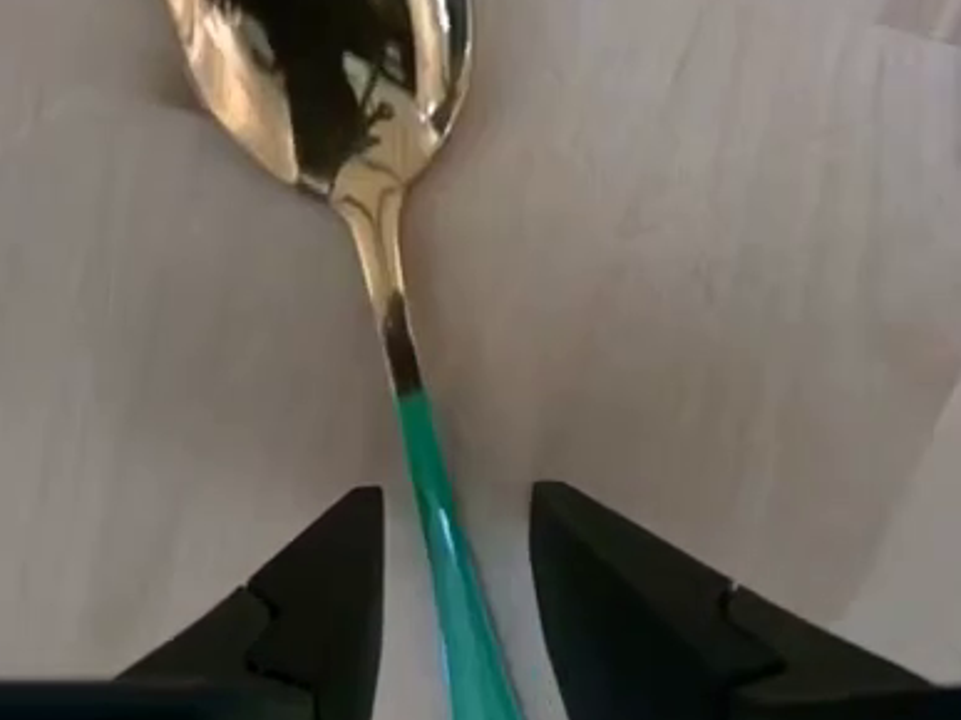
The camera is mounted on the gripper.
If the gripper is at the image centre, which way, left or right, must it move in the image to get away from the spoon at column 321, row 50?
right
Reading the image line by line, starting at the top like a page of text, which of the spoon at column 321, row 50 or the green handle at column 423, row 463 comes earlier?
the spoon
